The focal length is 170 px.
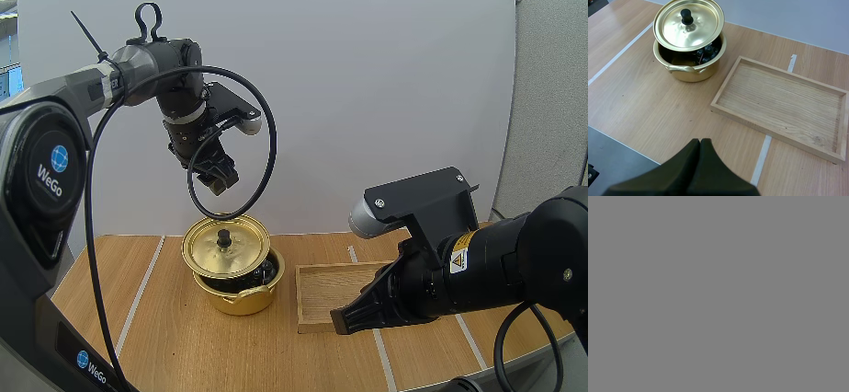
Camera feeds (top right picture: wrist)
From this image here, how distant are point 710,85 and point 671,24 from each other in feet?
0.512

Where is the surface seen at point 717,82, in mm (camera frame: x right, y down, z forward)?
(-2, -38, 404)

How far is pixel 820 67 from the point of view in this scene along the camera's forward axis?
42.3cm

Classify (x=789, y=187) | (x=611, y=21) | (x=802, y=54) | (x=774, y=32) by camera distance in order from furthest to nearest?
(x=611, y=21) → (x=774, y=32) → (x=802, y=54) → (x=789, y=187)

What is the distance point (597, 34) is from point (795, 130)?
620 millimetres

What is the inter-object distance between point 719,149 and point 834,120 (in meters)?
0.244

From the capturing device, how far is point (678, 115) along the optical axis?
1.178 feet

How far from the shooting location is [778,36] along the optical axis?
49.0 cm

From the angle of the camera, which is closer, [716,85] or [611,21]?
[716,85]

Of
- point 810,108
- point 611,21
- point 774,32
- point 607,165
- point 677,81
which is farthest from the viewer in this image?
point 611,21

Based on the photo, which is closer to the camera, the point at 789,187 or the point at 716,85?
the point at 789,187

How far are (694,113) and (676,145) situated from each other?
7.7 cm

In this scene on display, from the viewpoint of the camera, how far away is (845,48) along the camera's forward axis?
43.6 centimetres

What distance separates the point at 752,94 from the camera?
0.374 metres

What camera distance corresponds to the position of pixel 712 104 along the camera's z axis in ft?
1.131

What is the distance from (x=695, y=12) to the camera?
1.163ft

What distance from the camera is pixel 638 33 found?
1.682ft

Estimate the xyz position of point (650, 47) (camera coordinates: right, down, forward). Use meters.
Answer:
(-0.195, -0.145, 0.477)

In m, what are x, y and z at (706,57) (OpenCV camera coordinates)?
(-0.027, -0.089, 0.366)

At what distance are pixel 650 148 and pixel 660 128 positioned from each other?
0.043m

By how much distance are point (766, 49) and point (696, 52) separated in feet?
0.694

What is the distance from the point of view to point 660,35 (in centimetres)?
34.0

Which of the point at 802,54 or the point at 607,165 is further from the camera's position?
the point at 802,54
